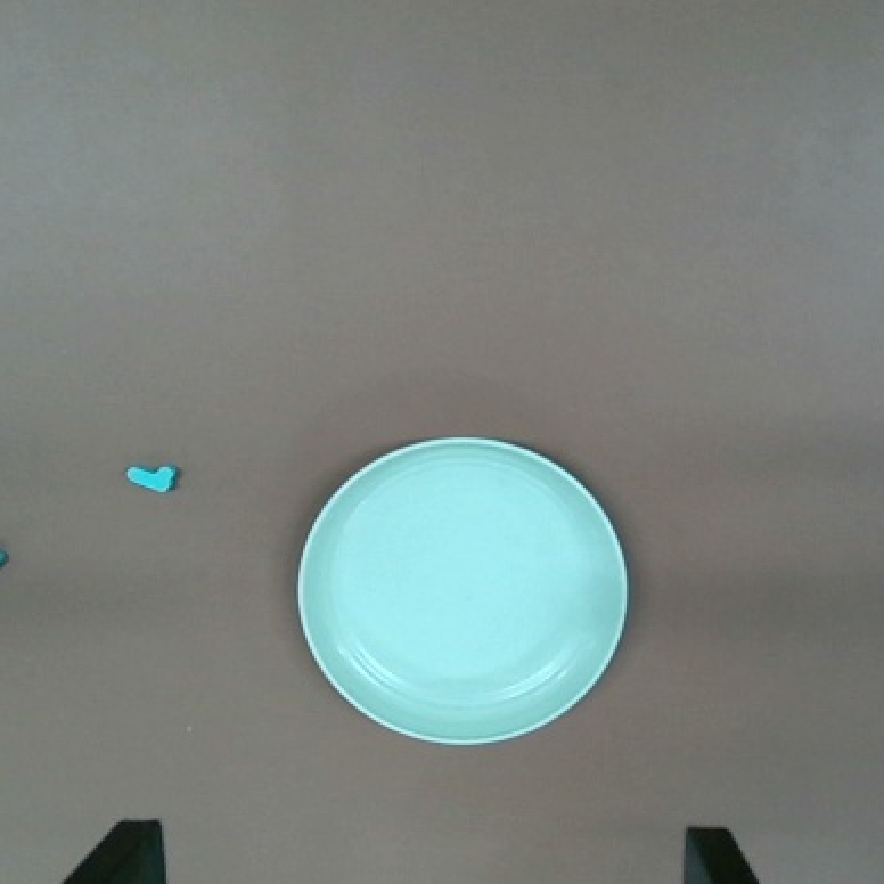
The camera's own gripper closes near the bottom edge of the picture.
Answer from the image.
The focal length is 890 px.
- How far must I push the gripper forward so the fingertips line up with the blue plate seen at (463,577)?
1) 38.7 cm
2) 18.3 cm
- 1
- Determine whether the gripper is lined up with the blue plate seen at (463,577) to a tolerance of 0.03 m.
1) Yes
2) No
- 1
